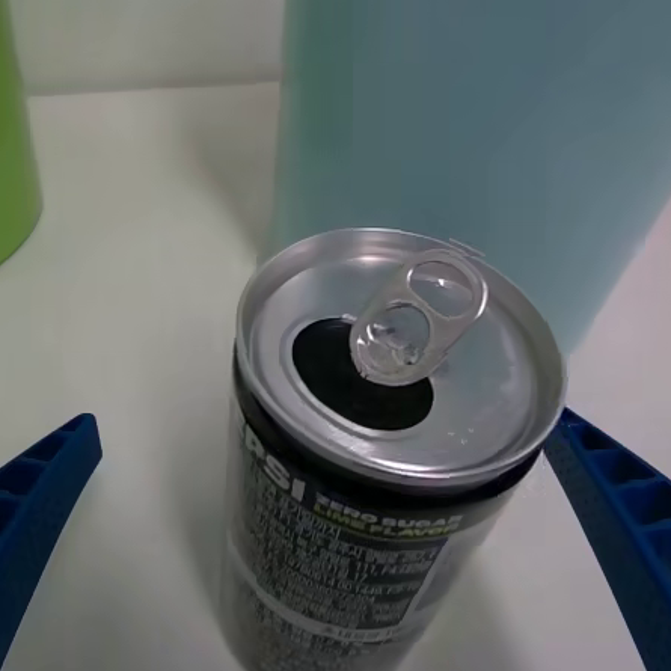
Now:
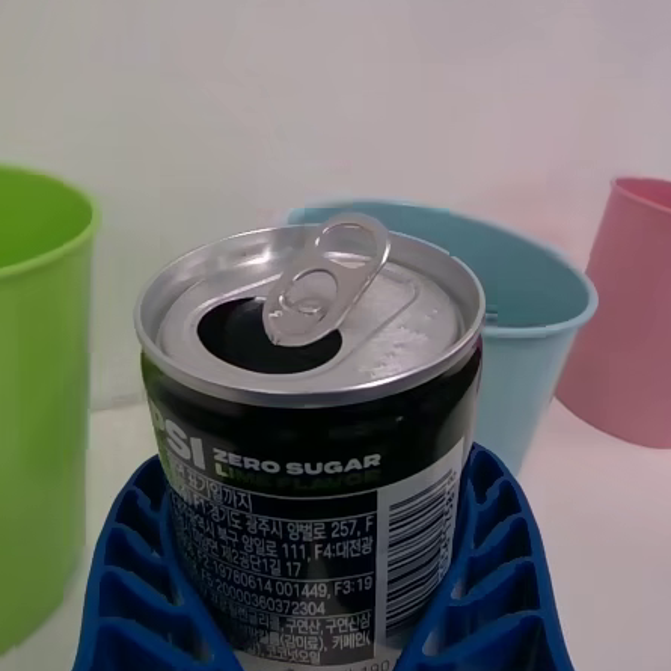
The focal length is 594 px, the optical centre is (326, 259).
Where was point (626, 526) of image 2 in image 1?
out of view
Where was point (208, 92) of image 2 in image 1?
out of view
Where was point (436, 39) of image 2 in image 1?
out of view
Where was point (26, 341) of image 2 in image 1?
out of view
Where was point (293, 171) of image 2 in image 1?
out of view
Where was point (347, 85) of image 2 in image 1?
out of view
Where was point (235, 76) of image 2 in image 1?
out of view
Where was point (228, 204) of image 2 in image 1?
out of view
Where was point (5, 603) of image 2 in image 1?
out of view
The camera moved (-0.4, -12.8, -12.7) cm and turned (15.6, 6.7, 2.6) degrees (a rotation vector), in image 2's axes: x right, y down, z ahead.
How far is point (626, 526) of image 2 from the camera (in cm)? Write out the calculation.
Same point in image 1: out of view, so can't triangulate
Estimated depth ≈ 46.6 cm
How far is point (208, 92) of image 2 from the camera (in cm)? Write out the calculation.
Same point in image 1: out of view, so can't triangulate
Estimated depth ≈ 43.0 cm
